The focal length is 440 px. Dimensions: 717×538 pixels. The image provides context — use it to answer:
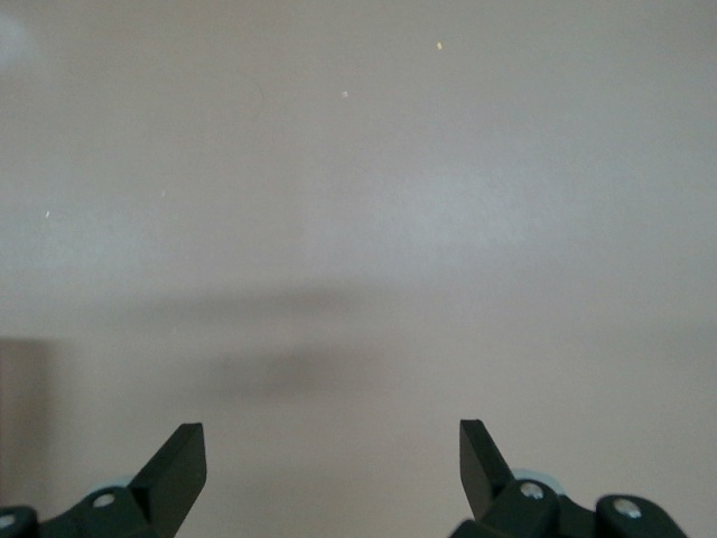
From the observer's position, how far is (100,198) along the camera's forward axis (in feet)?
1.586

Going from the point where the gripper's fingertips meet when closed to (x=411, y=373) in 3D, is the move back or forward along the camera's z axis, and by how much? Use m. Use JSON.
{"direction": "forward", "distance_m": 0.311}

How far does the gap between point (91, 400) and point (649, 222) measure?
25.56 inches

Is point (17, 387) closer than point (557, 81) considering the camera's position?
No

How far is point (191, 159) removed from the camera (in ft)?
1.559

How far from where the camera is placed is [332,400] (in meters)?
0.482

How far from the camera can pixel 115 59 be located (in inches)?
18.64

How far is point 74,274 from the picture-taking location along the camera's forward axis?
1.609 feet

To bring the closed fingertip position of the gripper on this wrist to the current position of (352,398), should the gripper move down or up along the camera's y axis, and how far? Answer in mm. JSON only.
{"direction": "down", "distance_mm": 82}

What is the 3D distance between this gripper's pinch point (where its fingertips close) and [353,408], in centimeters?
33.1

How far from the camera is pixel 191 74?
47.0cm

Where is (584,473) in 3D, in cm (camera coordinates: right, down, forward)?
(24.4, 22.2, 47.0)

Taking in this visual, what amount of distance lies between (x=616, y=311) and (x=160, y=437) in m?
0.526

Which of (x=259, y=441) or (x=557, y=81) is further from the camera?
(x=259, y=441)

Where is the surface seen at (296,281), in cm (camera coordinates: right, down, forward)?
(-7.1, 1.2, 47.6)

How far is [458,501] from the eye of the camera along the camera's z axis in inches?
18.89

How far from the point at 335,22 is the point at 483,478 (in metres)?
0.471

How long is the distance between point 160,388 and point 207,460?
0.098 meters

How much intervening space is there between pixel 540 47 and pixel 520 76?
3.6cm

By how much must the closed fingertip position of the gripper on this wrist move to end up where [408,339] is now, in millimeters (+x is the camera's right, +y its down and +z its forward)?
(62, 15, 309)

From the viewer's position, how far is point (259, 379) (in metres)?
0.485

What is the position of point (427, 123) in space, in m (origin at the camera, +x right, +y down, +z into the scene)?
(0.070, -0.156, 0.459)

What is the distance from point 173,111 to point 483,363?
437 millimetres

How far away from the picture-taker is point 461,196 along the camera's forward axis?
46.1cm
